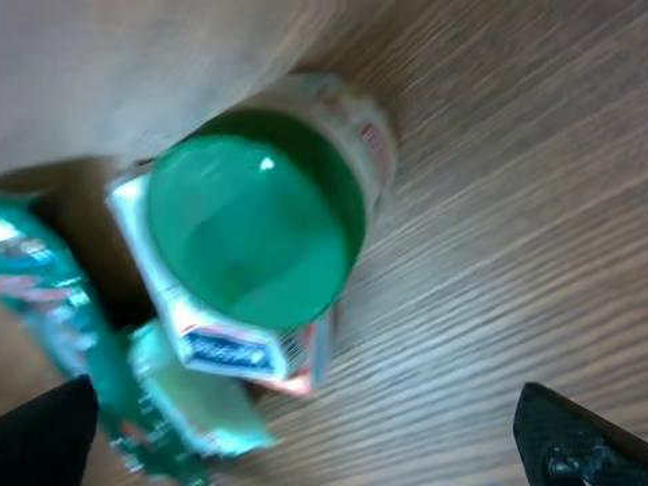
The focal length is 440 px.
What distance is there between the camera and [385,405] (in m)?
0.27

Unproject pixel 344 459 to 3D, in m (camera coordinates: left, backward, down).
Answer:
(-0.015, -0.311, 0.154)

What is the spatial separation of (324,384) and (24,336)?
278mm

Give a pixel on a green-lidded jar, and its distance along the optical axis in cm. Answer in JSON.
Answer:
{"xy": [257, 223], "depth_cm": 12.3}

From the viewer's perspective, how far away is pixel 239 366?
0.709 ft

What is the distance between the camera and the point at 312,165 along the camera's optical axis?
116mm

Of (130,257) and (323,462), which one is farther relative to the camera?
(323,462)

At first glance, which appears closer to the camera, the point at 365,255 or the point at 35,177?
the point at 365,255

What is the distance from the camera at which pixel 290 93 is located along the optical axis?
0.15 meters

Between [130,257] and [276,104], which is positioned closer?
[276,104]

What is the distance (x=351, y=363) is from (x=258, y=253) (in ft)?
0.50

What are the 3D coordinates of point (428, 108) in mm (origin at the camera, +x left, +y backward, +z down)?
(-41, -175, -53)

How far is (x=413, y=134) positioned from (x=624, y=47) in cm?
7.4

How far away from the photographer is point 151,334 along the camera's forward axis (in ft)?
0.84

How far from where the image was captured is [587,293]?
0.19 metres

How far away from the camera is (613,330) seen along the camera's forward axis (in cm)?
19.9

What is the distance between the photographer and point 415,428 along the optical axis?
27.2cm

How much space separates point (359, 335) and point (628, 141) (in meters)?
0.15
